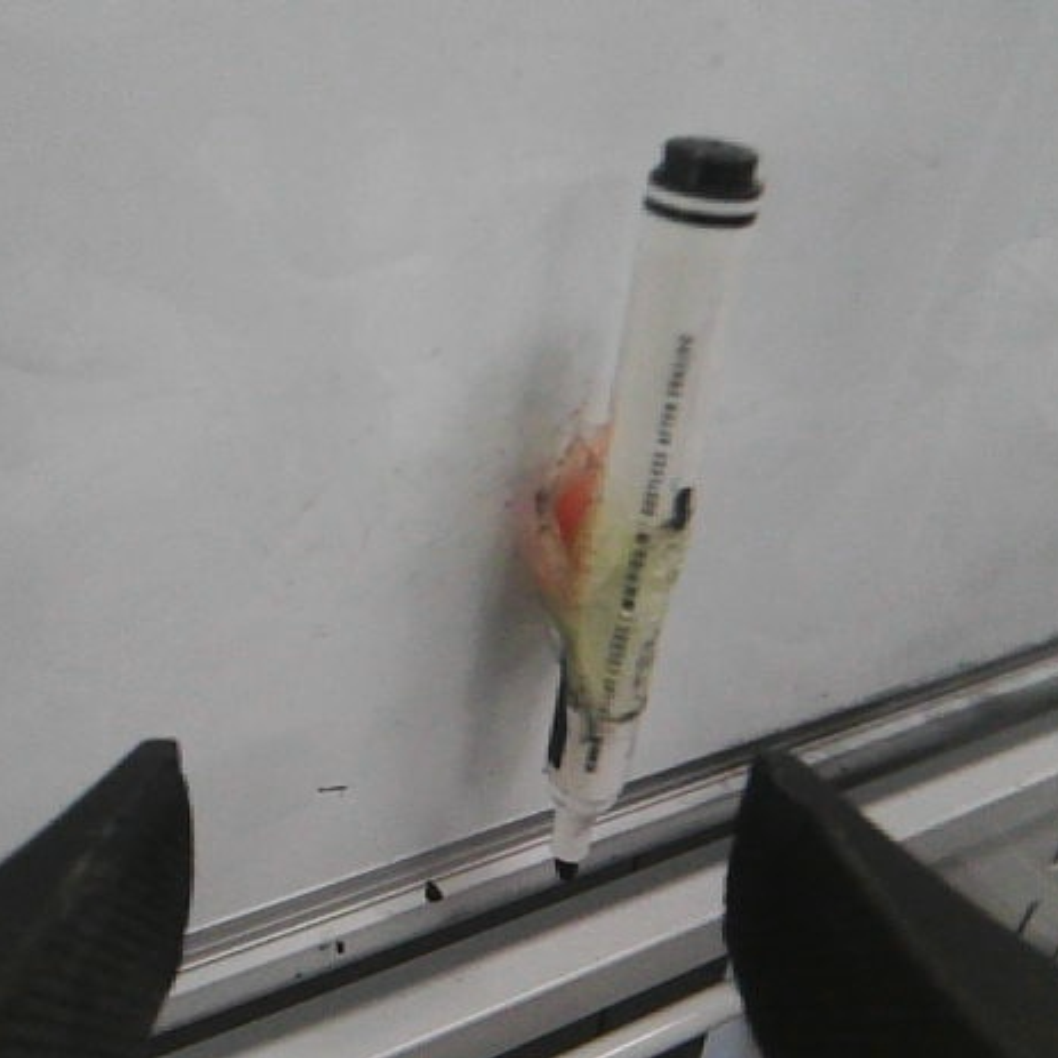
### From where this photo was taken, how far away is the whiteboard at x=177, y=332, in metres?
~0.148 m

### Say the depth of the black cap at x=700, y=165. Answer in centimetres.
~14.6 cm

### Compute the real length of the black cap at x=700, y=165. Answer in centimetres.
~1.2 cm

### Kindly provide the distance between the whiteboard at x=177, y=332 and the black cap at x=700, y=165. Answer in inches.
~2.8 in

